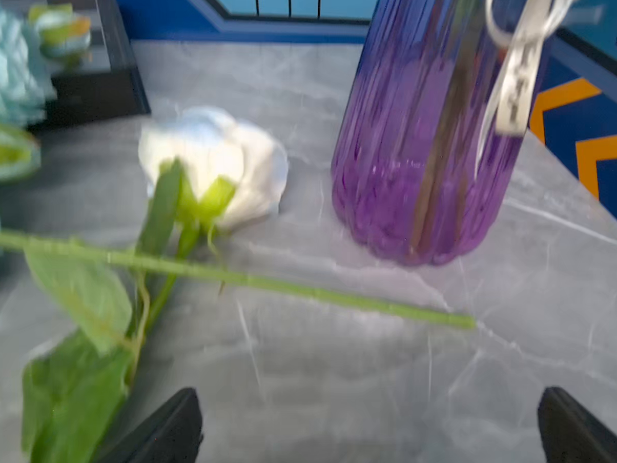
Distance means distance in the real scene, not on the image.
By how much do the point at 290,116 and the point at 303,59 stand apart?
4.32 inches

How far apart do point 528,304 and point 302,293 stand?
0.435 ft

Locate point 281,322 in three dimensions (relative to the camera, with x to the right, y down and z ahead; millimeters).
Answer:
(-12, 43, 184)

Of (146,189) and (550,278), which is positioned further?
(146,189)

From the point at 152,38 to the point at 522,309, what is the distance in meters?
0.448

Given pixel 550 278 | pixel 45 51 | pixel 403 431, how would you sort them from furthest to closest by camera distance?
pixel 45 51
pixel 550 278
pixel 403 431

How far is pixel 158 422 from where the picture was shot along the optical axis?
0.089m

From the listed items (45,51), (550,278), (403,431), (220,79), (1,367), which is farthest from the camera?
(220,79)

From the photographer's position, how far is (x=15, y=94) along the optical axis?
0.648ft

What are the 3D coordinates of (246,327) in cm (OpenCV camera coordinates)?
(-2.9, 4.4, 18.3)

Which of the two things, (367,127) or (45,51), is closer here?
(367,127)

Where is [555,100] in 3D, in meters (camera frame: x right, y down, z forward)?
(0.261, -0.129, 0.318)

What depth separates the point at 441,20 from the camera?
0.119 metres

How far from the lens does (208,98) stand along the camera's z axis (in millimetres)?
316

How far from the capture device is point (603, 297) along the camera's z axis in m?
0.190

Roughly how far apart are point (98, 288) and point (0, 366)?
2.22 inches

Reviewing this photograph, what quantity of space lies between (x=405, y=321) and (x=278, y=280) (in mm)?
73

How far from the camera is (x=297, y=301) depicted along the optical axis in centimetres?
19.1

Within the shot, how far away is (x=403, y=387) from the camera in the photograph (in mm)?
162

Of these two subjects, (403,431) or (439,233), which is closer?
(403,431)

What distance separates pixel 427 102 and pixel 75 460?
17.6cm

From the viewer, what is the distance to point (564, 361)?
16.6cm

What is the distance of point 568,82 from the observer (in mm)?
300
